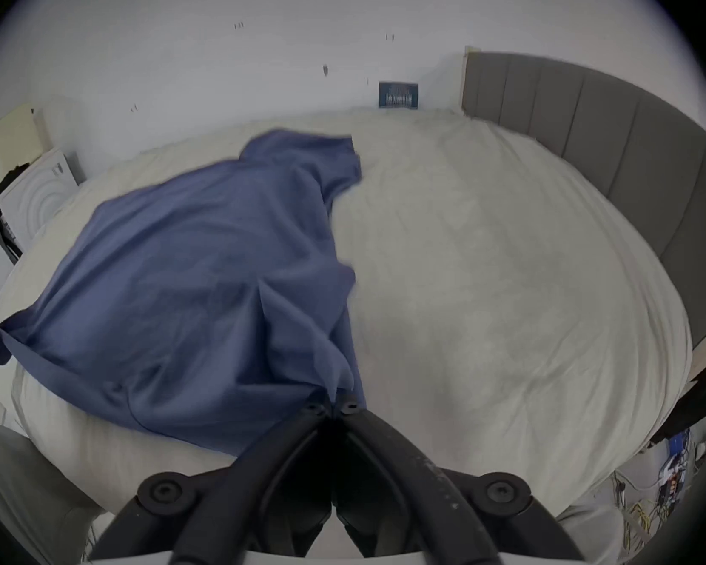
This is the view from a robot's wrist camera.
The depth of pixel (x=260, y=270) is 0.21 meters.
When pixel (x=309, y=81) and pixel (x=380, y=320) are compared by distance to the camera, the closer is pixel (x=380, y=320).
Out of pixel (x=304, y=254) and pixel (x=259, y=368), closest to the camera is pixel (x=259, y=368).
